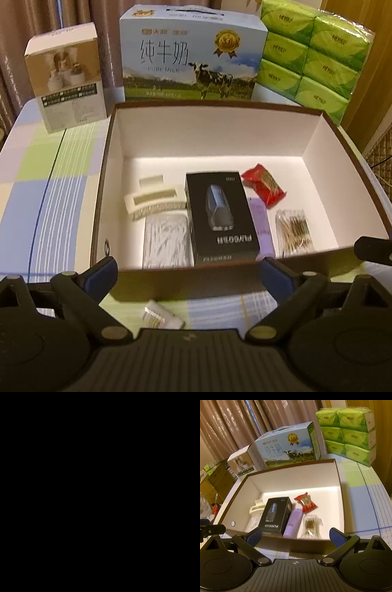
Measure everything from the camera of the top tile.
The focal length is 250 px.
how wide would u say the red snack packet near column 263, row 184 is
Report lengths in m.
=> 0.04
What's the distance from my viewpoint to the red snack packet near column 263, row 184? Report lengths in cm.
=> 37
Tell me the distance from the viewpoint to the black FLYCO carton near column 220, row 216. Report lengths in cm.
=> 31
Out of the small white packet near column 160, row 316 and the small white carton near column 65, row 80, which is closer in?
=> small white packet
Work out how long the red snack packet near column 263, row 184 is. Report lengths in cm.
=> 7
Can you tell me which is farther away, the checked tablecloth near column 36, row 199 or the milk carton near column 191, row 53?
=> milk carton
